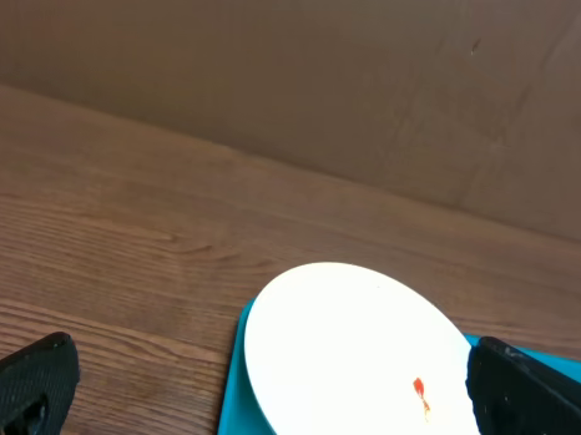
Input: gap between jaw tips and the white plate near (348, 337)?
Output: Around 25.1 centimetres
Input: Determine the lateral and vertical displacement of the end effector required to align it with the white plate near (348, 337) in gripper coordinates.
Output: 6.1 centimetres right, 16.4 centimetres down
